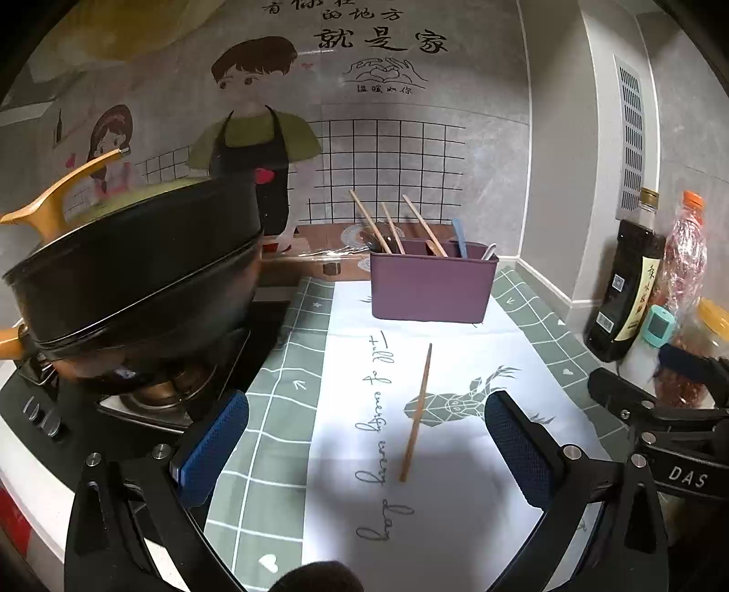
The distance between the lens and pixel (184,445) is 64 millimeters.
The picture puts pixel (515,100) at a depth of 374 millimeters.
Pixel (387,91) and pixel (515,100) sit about 255 millimeters from each other.
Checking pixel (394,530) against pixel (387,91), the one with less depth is pixel (394,530).
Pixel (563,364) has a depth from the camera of 317 millimeters.
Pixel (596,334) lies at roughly 329 millimeters from the camera.
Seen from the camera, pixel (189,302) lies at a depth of 183 millimeters.
